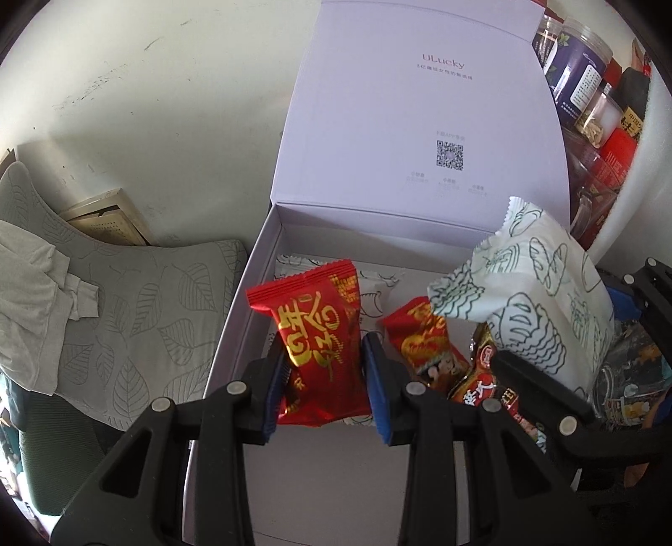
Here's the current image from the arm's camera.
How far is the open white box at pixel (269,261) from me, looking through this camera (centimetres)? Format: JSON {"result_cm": 15.8}
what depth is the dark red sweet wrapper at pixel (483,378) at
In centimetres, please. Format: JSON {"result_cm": 10.9}
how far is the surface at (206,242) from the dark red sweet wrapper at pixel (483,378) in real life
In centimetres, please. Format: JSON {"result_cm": 67.3}
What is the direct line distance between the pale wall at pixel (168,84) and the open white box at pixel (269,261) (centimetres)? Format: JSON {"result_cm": 38.2}
